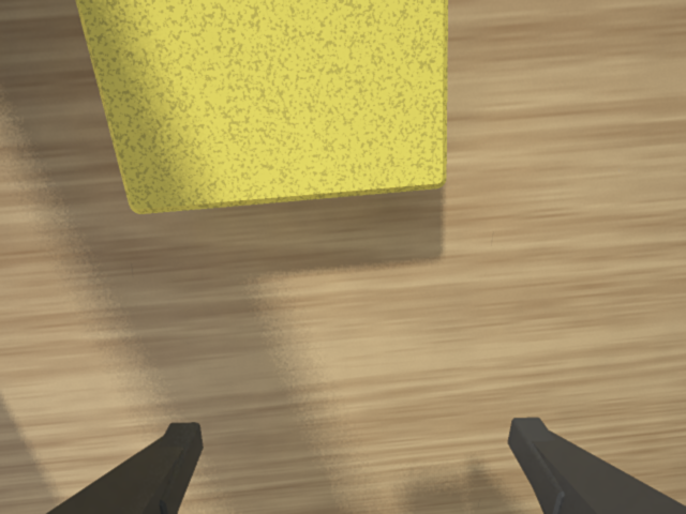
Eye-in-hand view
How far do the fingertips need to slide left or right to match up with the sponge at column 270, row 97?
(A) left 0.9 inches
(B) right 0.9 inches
(A) left 0.9 inches
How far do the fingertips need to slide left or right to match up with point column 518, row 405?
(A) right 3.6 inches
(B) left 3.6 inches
(A) right 3.6 inches
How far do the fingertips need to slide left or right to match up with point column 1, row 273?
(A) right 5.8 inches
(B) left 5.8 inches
(B) left 5.8 inches
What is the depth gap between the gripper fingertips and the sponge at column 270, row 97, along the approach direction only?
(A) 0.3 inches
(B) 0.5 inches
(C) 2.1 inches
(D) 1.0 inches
(C) 2.1 inches
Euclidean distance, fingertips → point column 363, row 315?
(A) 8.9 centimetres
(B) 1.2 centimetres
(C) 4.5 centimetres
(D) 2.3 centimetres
(A) 8.9 centimetres
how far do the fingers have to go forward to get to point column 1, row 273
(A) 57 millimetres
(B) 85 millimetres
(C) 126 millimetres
(B) 85 millimetres
